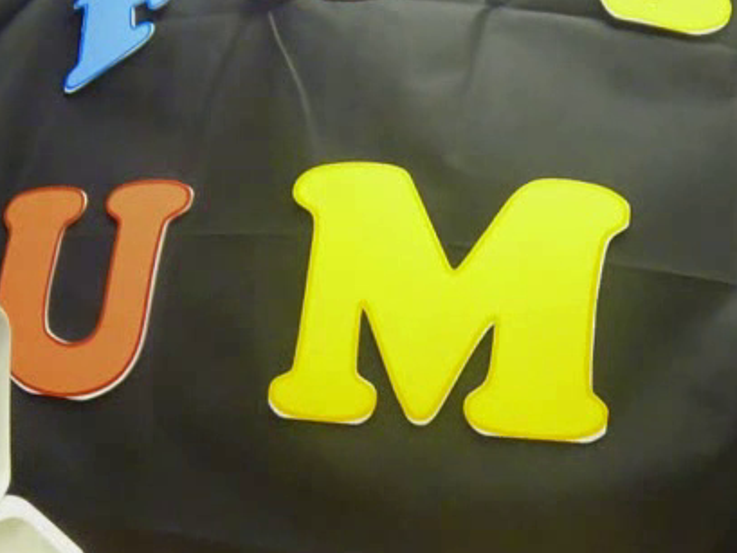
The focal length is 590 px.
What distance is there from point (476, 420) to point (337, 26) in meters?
0.631

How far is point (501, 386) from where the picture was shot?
599mm

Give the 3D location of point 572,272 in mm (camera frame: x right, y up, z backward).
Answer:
(222, 8, -607)

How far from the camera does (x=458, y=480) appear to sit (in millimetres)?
589

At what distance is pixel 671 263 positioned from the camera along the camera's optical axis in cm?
58.6

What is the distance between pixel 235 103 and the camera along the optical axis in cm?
75.5

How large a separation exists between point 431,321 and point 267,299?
199 millimetres

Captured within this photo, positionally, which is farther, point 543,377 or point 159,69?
point 159,69

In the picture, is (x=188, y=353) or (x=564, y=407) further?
(x=188, y=353)

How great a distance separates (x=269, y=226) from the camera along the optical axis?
0.699m

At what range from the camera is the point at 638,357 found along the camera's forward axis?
1.876 ft

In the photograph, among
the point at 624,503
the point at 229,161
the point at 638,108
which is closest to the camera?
the point at 624,503

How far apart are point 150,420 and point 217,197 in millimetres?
318

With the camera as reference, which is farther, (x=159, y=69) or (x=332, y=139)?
(x=159, y=69)

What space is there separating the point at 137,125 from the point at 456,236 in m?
0.525

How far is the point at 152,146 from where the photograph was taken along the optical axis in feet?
2.528

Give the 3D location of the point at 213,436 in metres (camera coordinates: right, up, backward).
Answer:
(-0.196, -0.202, -0.655)

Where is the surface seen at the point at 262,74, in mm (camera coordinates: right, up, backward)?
(-168, 323, -757)

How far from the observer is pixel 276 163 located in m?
0.718

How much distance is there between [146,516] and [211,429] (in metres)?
0.170

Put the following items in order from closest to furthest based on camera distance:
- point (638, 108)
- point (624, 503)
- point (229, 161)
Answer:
1. point (624, 503)
2. point (638, 108)
3. point (229, 161)

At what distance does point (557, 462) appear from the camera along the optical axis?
0.569 metres

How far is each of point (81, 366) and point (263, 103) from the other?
1.466ft
